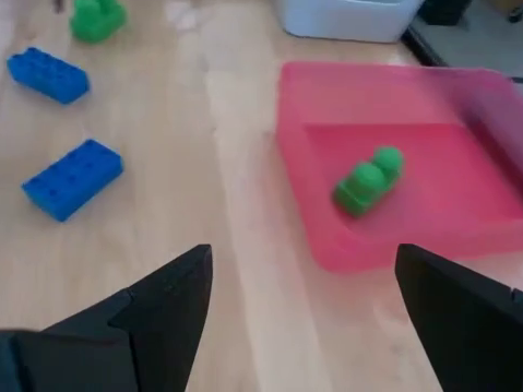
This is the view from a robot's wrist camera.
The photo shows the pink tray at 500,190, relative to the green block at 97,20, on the right.
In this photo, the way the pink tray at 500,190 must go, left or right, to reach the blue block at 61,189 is left.
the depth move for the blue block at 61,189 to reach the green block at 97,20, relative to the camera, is farther
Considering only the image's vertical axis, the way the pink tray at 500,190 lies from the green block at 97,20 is down.
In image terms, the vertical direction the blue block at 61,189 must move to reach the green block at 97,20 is up.
